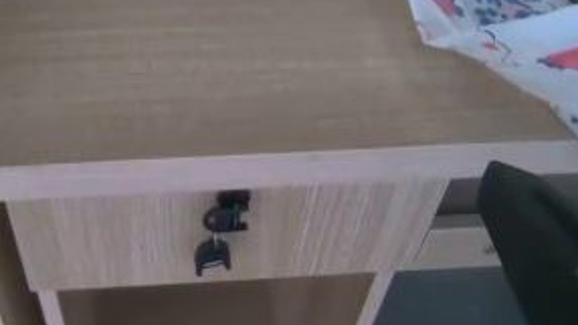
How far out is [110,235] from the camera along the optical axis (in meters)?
0.44

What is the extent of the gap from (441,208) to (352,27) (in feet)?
0.50

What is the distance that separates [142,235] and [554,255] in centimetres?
36.2

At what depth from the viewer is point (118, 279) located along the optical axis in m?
0.48

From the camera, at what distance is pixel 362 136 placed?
1.394ft

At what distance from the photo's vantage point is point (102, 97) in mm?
418

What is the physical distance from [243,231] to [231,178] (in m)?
0.07

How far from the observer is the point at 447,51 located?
50.1cm

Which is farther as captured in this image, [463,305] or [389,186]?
[463,305]

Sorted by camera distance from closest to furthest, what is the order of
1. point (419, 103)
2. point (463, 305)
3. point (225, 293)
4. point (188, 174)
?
point (188, 174)
point (419, 103)
point (225, 293)
point (463, 305)

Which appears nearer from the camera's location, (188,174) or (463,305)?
(188,174)

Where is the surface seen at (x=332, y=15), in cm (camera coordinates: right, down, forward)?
(2.9, -10.8, 51.7)

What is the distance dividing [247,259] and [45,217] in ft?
0.50

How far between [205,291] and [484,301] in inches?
20.61

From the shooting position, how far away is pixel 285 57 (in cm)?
47.3

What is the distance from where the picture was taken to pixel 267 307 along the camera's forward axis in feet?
3.31

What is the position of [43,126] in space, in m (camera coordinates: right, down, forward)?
(-0.152, -0.023, 0.392)

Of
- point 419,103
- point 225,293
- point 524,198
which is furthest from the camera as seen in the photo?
point 225,293

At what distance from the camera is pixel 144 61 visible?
45.0 centimetres

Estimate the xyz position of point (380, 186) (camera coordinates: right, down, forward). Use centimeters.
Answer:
(6.0, 1.8, 46.5)

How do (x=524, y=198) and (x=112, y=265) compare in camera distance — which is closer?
(x=524, y=198)

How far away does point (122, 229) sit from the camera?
43.6 centimetres

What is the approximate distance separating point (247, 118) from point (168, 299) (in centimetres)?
63.7
